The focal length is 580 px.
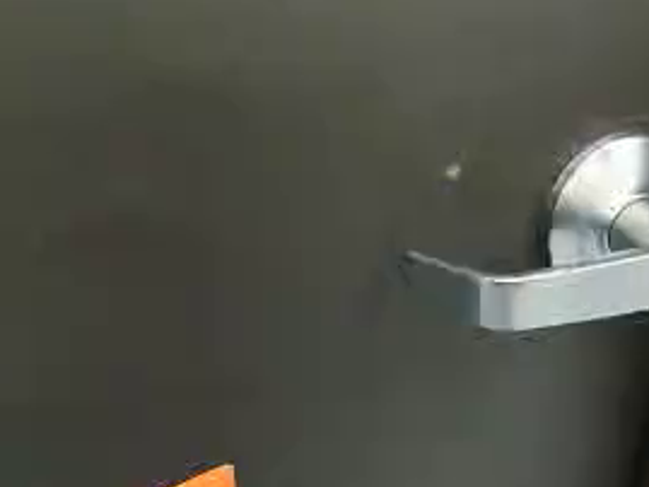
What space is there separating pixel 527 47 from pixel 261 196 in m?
0.130

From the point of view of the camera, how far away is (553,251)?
0.282 metres

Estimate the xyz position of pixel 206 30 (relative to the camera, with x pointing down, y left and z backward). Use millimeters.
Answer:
(-73, 39, -231)

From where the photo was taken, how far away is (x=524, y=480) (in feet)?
1.091

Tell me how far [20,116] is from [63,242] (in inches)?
1.73

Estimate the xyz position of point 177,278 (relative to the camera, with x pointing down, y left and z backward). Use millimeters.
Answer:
(16, 59, -252)

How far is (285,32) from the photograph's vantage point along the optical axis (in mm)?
236

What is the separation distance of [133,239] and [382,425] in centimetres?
14.8

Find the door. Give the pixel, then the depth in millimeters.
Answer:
[201, 179], 244 millimeters

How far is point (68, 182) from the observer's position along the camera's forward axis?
0.236m

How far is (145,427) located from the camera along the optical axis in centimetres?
26.9

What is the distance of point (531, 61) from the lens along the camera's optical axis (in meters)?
0.256

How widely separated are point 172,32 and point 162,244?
0.076 m

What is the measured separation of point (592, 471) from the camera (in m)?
0.345

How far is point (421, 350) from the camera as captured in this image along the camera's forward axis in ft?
0.941

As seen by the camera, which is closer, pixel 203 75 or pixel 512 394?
pixel 203 75

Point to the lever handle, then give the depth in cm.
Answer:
[575,292], 21.6 cm
